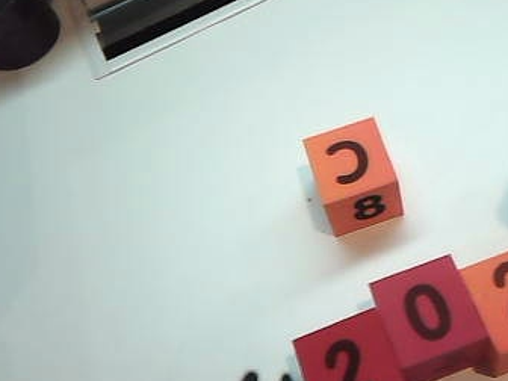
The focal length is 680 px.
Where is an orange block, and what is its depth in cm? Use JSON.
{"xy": [356, 177], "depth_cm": 42.8}
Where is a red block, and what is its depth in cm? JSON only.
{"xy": [430, 313], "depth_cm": 37.6}
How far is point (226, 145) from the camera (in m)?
0.52
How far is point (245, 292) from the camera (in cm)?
45.4
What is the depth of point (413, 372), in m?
0.38
